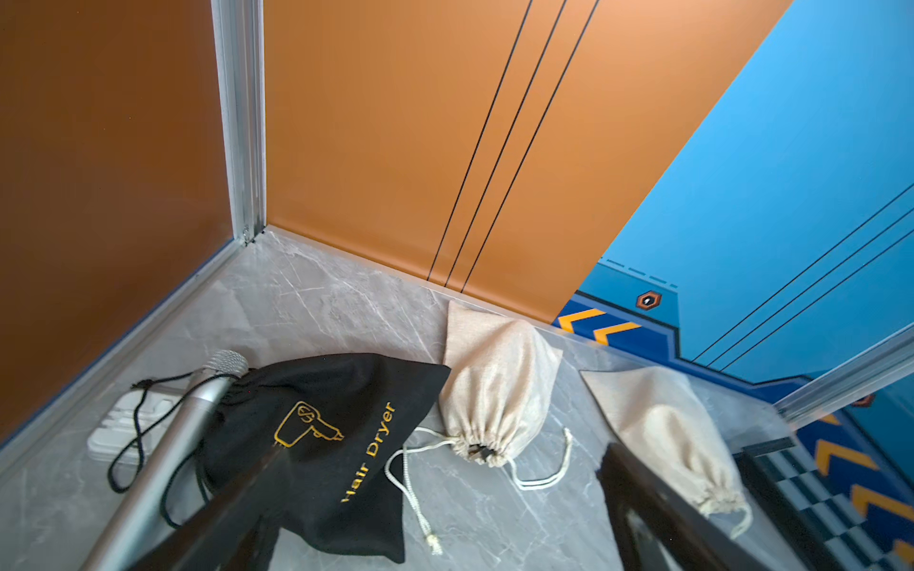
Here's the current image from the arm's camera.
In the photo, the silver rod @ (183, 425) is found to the left of the gripper.
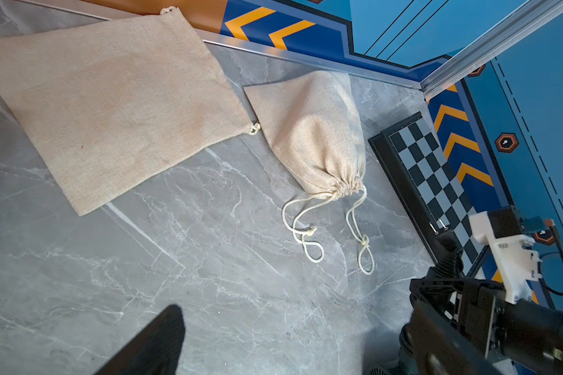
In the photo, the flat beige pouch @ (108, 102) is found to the left of the gripper.
